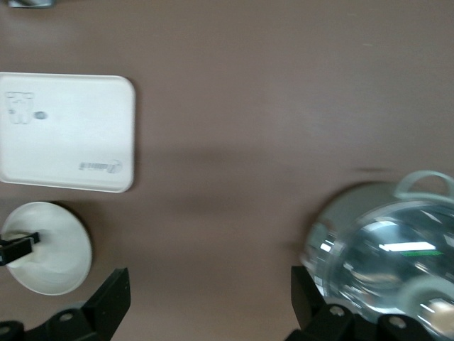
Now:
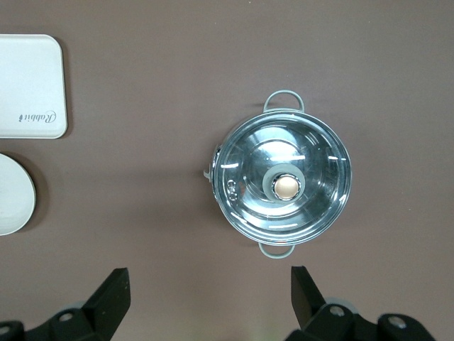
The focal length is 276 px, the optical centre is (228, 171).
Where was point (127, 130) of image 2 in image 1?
[202, 189]
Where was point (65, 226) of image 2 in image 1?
hidden
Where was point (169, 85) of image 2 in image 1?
[257, 140]
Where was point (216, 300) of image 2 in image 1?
out of view
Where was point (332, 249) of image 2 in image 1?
out of view
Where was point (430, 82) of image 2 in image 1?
out of view
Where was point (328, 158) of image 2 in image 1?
out of view
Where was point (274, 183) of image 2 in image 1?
[424, 307]
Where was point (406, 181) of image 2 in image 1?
out of view
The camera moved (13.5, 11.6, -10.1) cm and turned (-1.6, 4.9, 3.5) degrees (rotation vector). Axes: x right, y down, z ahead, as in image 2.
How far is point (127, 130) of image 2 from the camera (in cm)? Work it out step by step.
Match in image 1: (202, 189)
Lens distortion: small
With the camera's turn undone = (202, 189) rotated by (1.6, -4.9, -3.5) degrees = (179, 184)
Disparity in y = 184 - 130 = 54 px
Pixels from centre = 184 - 171 = 13 px
Depth = (focal length * move down - pixels from centre * move ahead) / disparity = (276 * 11.6 - 13 * (-10.1)) / 54 = (3201.6 - (-131.3)) / 54 = 3332.9 / 54 = 61.7 cm
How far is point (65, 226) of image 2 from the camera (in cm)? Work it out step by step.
Match in image 1: hidden, so can't triangulate
Depth by eye ≈ 65.3 cm
